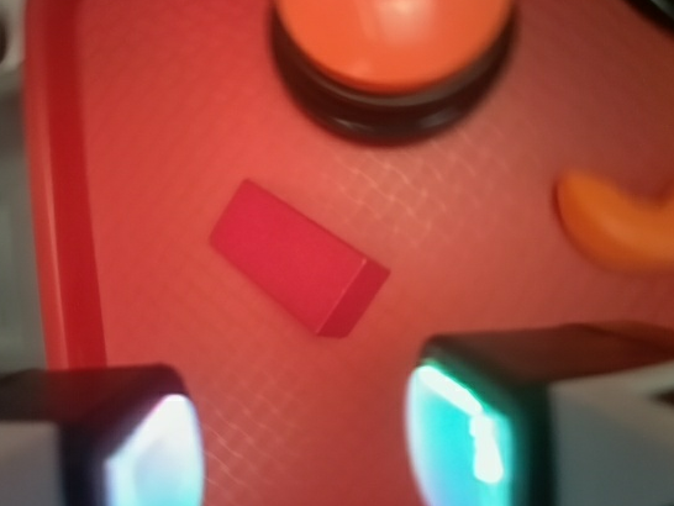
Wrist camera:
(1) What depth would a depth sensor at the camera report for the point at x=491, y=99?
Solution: The depth is 6.0 inches.
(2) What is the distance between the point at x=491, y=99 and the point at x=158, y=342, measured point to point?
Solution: 6.4 inches or so.
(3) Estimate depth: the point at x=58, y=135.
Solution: Close to 6.2 inches.
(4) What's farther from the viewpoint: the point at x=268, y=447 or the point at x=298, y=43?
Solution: The point at x=268, y=447 is deeper.
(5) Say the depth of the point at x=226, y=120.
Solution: About 6.3 inches from the camera.
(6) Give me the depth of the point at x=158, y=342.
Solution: Approximately 6.4 inches.
